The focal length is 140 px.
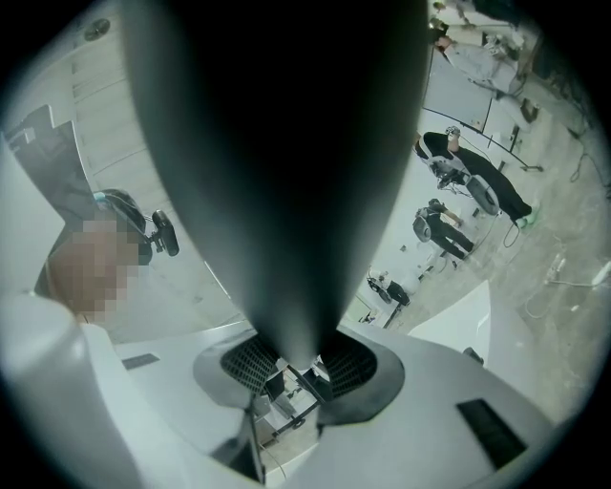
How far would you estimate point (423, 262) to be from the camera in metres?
3.156

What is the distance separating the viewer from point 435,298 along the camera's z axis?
6.299ft

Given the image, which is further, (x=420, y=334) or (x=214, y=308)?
(x=214, y=308)

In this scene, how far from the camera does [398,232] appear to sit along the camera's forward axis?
11.377ft

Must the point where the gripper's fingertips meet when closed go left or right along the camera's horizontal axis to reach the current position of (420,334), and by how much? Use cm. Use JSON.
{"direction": "right", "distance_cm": 81.5}

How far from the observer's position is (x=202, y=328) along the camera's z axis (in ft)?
8.211

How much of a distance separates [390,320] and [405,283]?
1.035m

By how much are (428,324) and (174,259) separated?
2656 millimetres

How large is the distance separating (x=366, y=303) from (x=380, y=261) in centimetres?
149.8

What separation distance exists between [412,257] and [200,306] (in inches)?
197.38

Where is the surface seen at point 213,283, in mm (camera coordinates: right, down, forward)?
(-1528, 622, 2158)

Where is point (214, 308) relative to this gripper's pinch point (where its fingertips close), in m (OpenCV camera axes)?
(-1.779, 1.194, 2.361)

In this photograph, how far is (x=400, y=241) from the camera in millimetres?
3511

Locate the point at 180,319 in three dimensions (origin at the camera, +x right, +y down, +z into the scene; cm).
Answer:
(-225.6, 134.1, 199.1)

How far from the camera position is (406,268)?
3.631 m

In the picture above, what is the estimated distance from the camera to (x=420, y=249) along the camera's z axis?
2.833 meters

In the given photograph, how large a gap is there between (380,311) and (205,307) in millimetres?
4016

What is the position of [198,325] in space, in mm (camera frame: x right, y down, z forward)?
(-2199, 1637, 2372)

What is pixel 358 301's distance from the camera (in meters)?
3.673

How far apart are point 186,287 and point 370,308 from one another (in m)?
4.028

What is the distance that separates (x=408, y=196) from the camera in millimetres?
2901
